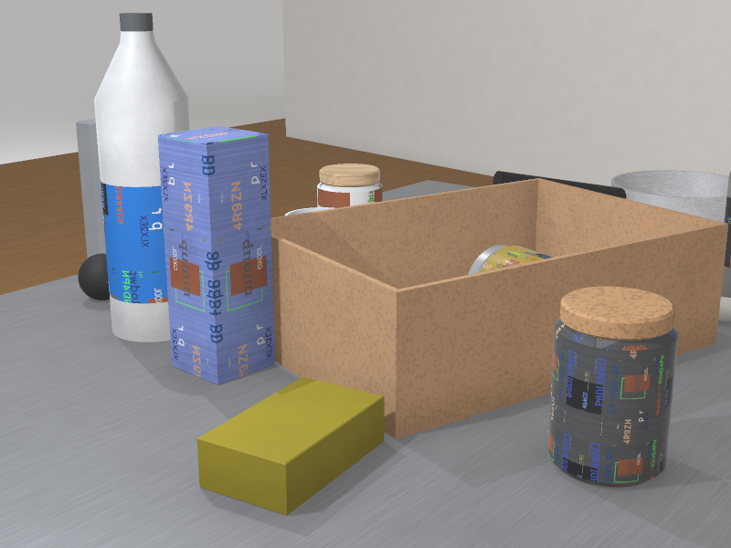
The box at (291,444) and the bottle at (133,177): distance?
36.6 cm.
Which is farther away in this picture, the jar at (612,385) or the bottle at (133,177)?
The bottle.
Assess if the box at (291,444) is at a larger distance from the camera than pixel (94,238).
No.
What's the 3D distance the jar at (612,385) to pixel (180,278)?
39.6 cm.
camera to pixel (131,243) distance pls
96.4 cm.
